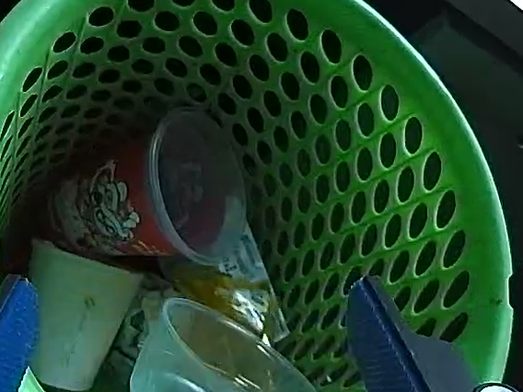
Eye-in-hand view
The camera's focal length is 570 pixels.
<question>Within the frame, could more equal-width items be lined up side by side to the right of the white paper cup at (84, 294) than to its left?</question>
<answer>yes</answer>
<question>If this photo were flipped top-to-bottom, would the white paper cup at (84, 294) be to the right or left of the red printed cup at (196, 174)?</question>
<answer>left</answer>
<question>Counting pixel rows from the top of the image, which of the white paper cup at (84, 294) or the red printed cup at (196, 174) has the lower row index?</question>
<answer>the red printed cup</answer>
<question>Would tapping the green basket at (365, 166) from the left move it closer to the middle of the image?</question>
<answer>no</answer>
